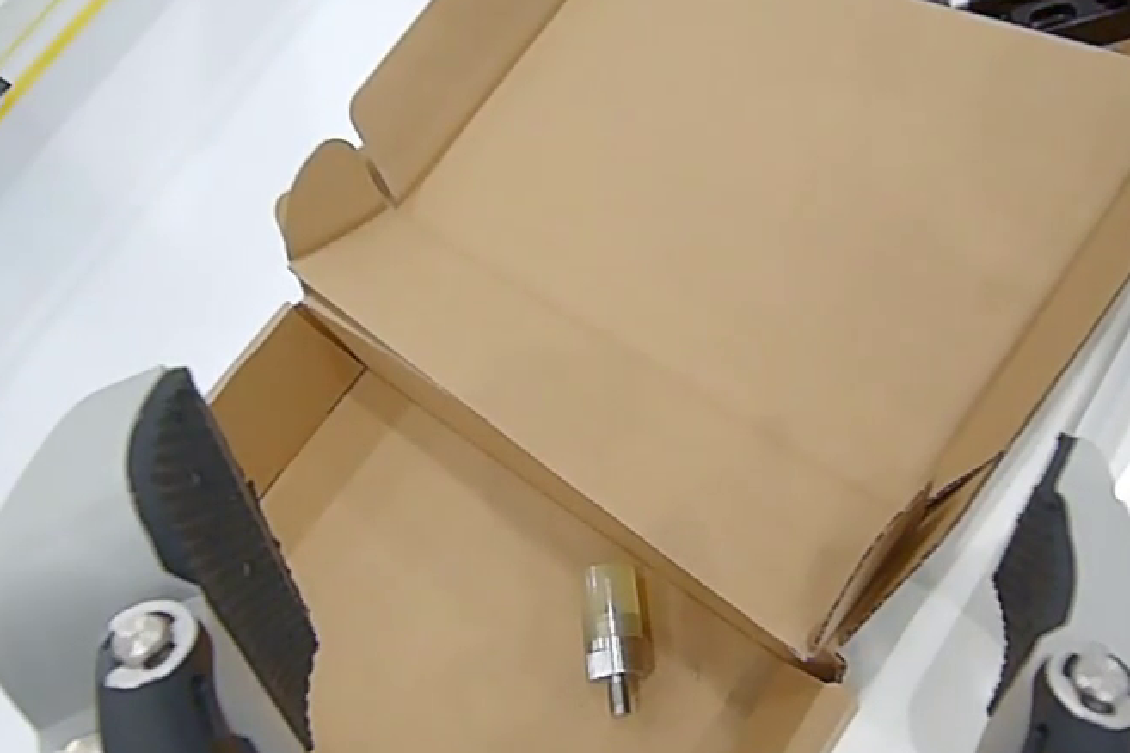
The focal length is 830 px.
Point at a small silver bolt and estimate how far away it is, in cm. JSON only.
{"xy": [613, 633], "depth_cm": 33.5}
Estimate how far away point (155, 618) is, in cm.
8.0
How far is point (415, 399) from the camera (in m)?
0.427
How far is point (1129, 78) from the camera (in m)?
0.319
